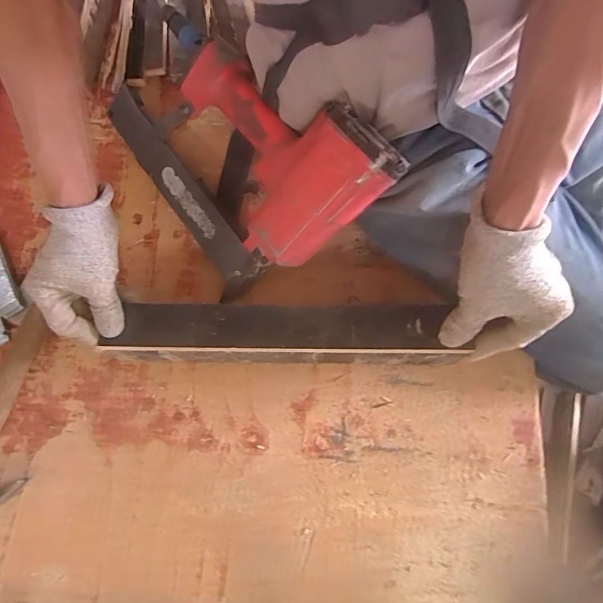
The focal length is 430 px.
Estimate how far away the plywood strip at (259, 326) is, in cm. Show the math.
Edge pixels: (105, 347), (465, 350)
True size ≈ 36.7 cm
Size in pixels = √((465 - 105)² + (350 - 347)²) = 360 px
Depth = focal length · true size / size in pixels = 430 · 36.7 / 360 = 43.8 cm
